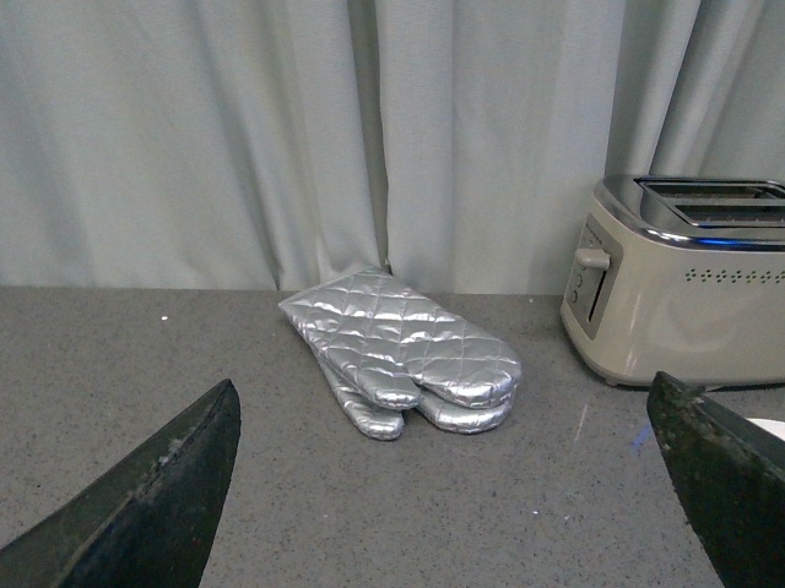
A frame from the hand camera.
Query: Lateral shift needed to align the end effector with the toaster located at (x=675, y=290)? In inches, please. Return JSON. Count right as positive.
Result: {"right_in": 9.7}
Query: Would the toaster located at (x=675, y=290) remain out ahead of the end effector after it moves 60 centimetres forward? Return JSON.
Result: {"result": false}
